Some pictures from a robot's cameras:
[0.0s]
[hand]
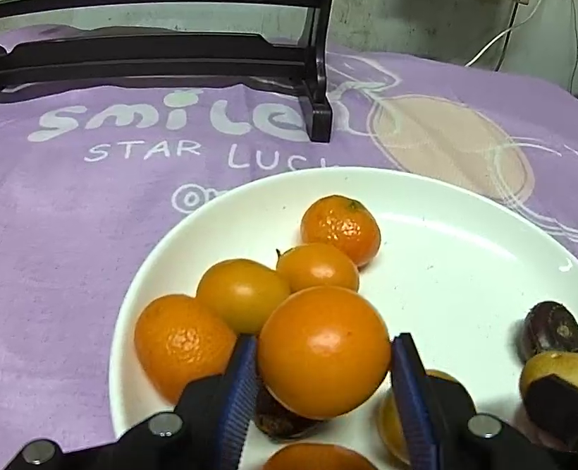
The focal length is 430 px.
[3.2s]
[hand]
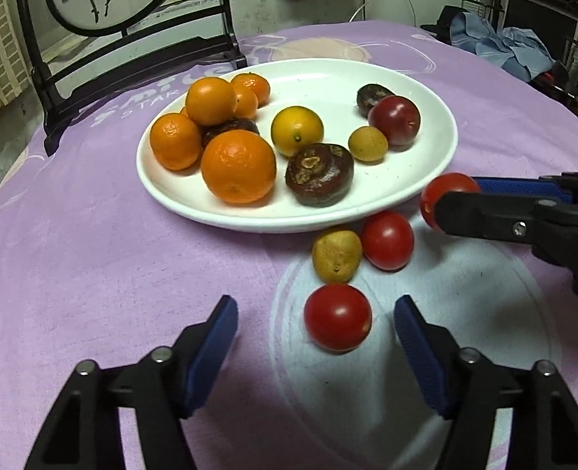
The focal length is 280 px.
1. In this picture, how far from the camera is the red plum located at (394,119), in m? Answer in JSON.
{"result_m": 0.178}
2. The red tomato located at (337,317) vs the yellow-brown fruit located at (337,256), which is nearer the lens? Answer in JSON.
{"result": "red tomato"}
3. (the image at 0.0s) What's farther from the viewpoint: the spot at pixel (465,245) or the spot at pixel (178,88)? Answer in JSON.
{"result": "spot at pixel (178,88)"}
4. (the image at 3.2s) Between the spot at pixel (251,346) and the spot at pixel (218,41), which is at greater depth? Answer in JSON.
{"result": "spot at pixel (218,41)"}
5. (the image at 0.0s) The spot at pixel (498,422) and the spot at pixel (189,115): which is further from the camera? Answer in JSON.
{"result": "spot at pixel (189,115)"}
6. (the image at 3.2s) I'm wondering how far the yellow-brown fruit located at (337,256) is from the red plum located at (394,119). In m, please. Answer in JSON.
{"result_m": 0.114}
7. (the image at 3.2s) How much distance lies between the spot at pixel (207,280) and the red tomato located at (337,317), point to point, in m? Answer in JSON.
{"result_m": 0.080}
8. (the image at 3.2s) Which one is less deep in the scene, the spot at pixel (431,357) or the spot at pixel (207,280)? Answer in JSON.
{"result": "spot at pixel (431,357)"}
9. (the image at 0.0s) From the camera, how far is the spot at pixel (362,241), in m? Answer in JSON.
{"result_m": 0.220}
